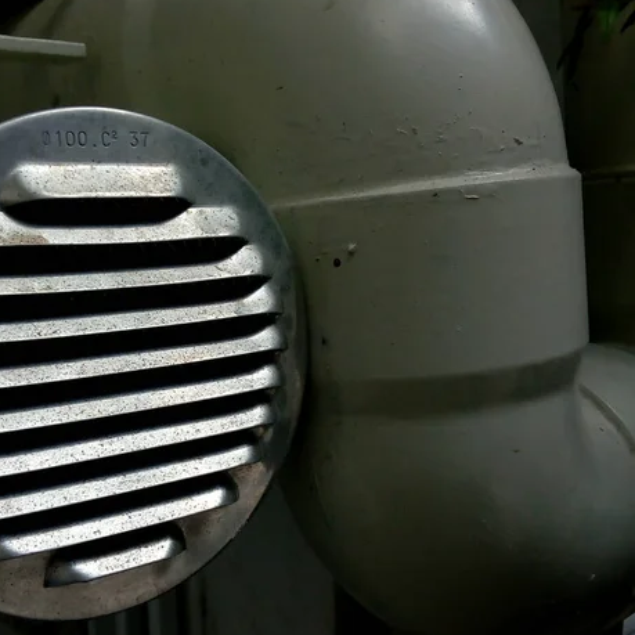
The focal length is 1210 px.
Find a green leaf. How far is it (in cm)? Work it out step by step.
Location: (576, 43)
Edges: (566, 79), (588, 7)
Apparent size = sqrt((588 - 566)^2 + (79 - 7)^2) = 75 px
True size ≈ 3.0 cm
Depth = focal length * true size / apparent size = 1210 * 3.0 / 75 = 48.4 cm
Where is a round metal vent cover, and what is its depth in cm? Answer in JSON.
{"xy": [69, 361], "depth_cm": 27.4}
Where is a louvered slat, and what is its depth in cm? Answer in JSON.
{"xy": [74, 411], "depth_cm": 27.4}
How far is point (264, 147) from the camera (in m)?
0.317
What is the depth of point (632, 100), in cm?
46.8
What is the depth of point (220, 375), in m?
0.299
